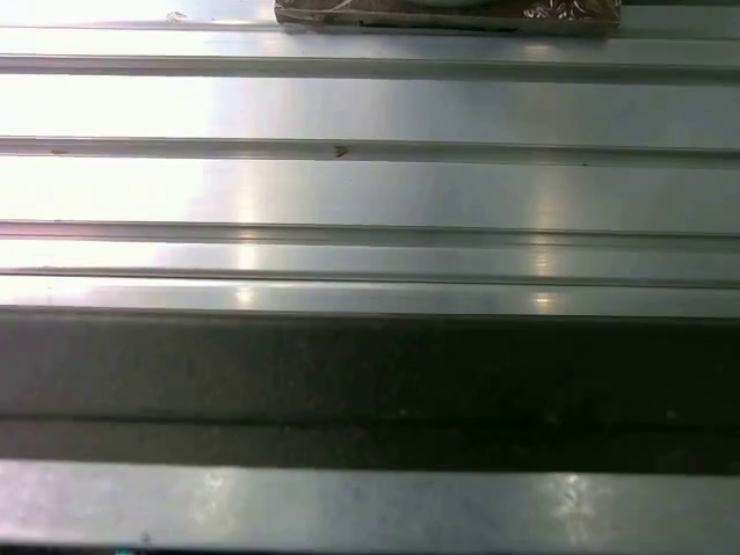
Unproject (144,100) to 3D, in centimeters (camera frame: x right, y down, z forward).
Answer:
(-10.7, -8.5, 21.7)

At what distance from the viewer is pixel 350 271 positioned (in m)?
0.214

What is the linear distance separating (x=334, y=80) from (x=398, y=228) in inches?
3.01

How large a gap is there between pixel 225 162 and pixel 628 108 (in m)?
0.193

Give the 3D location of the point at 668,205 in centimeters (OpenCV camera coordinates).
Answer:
(14.0, -3.4, 21.5)

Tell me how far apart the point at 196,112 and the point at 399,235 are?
0.369 ft

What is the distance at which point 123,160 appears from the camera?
218 millimetres

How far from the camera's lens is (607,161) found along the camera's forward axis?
0.217 meters

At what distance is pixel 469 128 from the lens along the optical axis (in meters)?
0.217

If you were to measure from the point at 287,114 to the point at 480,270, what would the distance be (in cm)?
11.7

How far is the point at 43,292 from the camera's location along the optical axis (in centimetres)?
21.2

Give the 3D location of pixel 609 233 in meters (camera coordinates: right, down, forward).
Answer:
(0.112, -0.021, 0.215)

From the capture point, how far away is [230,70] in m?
0.218

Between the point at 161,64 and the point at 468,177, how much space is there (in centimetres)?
15.6

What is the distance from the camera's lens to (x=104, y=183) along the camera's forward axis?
217mm

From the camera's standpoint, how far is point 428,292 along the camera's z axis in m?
0.212

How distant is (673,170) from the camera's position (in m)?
0.217

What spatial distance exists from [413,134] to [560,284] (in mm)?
98
